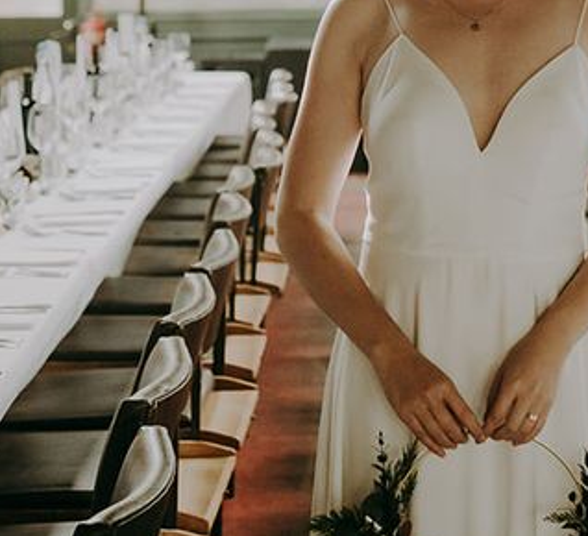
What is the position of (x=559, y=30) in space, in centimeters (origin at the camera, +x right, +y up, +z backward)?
(34, 30, -216)

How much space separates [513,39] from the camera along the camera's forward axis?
7.11 feet

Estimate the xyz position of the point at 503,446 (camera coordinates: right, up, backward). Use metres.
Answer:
(0.27, -0.23, -2.18)

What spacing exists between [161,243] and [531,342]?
4.09 meters

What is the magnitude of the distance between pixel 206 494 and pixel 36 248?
77 centimetres

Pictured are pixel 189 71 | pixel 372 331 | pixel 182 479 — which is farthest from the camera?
pixel 189 71

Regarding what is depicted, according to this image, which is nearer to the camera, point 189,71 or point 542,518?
point 542,518

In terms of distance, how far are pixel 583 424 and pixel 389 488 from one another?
262mm

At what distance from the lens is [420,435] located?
210 centimetres

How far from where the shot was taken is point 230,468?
4712mm

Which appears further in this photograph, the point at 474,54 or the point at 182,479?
the point at 182,479

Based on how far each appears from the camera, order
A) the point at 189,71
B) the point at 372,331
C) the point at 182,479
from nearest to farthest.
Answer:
the point at 372,331 < the point at 182,479 < the point at 189,71

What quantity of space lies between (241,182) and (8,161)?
30.1 inches

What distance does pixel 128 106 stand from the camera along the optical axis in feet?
24.2

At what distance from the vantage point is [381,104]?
217 centimetres

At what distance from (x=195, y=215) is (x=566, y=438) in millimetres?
4594

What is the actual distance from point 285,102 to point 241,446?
305cm

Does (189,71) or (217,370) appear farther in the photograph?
(189,71)

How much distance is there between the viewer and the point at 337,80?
2219mm

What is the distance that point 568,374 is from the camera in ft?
7.15

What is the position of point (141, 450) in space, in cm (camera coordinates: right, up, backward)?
(-21, -25, -239)

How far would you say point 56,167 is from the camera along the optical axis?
5608mm

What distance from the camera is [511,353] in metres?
2.12
